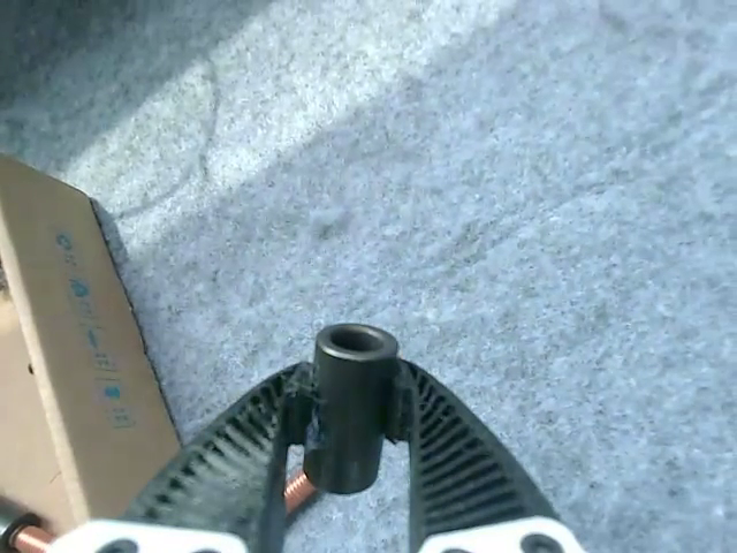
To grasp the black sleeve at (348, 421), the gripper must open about 1.7 centimetres.
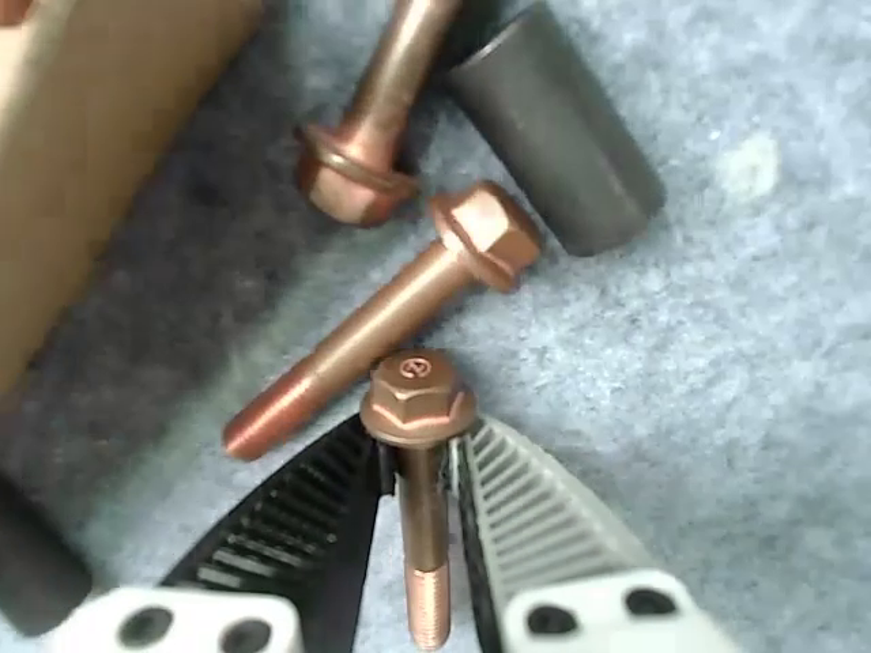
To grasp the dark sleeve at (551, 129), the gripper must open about 1.9 centimetres.
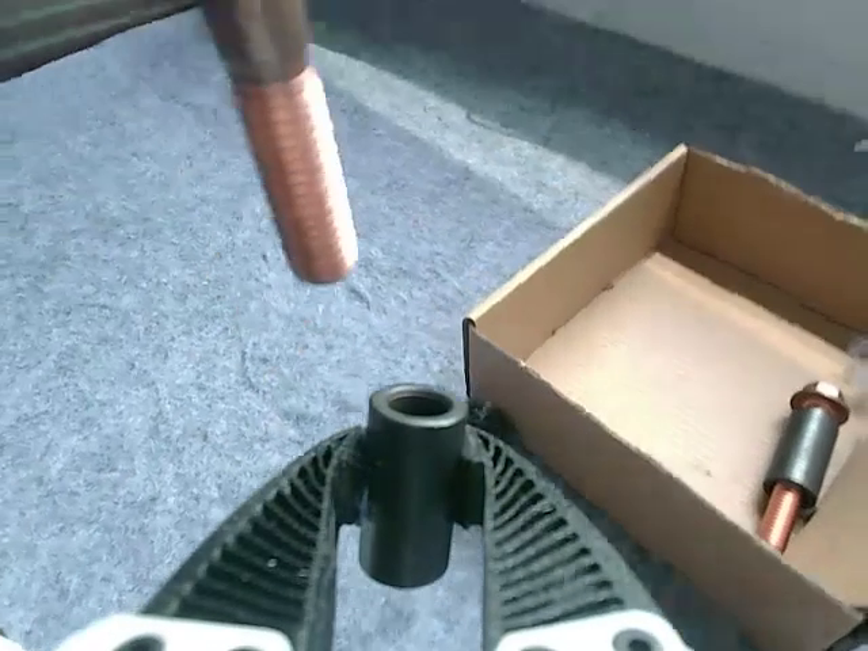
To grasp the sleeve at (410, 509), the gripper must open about 1.7 centimetres.
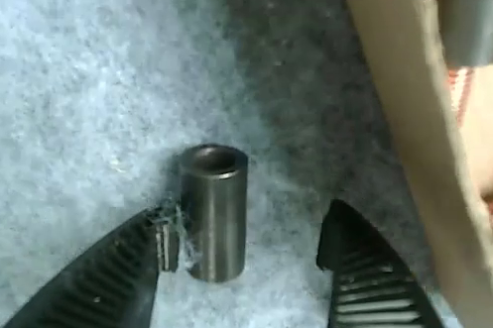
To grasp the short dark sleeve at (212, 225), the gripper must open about 1.6 centimetres.
